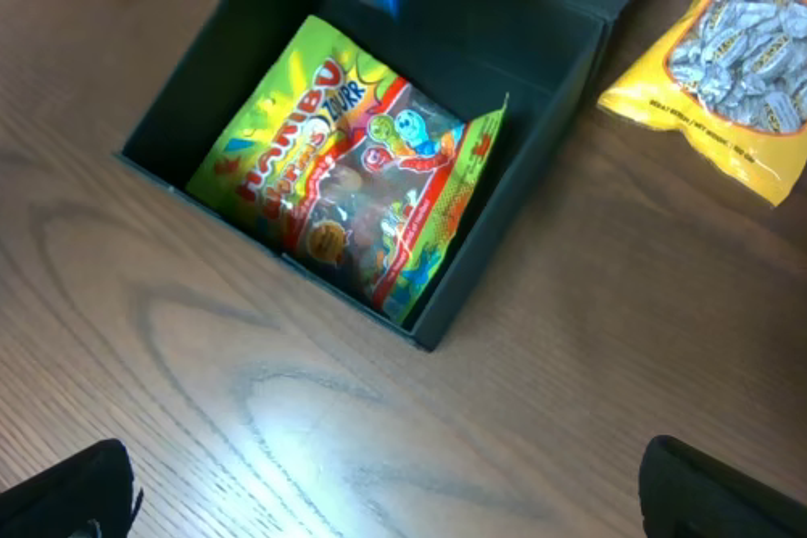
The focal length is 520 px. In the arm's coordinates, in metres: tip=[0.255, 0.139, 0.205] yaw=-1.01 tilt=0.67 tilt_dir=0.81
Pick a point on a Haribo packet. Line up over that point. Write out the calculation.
Haribo packet: pixel (342, 168)
Going straight down, the gripper lands at: (450, 426)
Gap right in the image: about -0.060 m
Gap up in the image: about 0.151 m
Image right, in the arm's axes = (cos(yaw), sin(yaw)) = (cos(-1.01), sin(-1.01)) = (0.532, -0.847)
Image up, in the arm's axes = (-sin(yaw), cos(yaw)) = (0.847, 0.532)
Move = gap right * image right + gap up * image up = -0.060 * (0.532, -0.847) + 0.151 * (0.847, 0.532) = (0.096, 0.131) m
Goal = tip + move = (0.255, 0.139) + (0.096, 0.131) = (0.351, 0.270) m
Length of the move = sqrt(0.096^2 + 0.131^2) = 0.162 m
Lined up to begin with (within 0.02 m)? 0.162 >= 0.02, so no
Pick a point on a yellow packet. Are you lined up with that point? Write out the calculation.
Yellow packet: pixel (746, 78)
Going straight down, the gripper lands at: (450, 426)
Gap right in the image: about 0.166 m
Gap up in the image: about 0.187 m
Image right, in the arm's axes = (cos(yaw), sin(yaw)) = (cos(-1.01), sin(-1.01)) = (0.532, -0.847)
Image up, in the arm's axes = (-sin(yaw), cos(yaw)) = (0.847, 0.532)
Move = gap right * image right + gap up * image up = 0.166 * (0.532, -0.847) + 0.187 * (0.847, 0.532) = (0.247, -0.041) m
Goal = tip + move = (0.255, 0.139) + (0.247, -0.041) = (0.502, 0.098) m
Length of the move = sqrt(0.247^2 + (-0.041)^2) = 0.250 m
Lined up (within 0.02 m)? 0.250 >= 0.02, so no
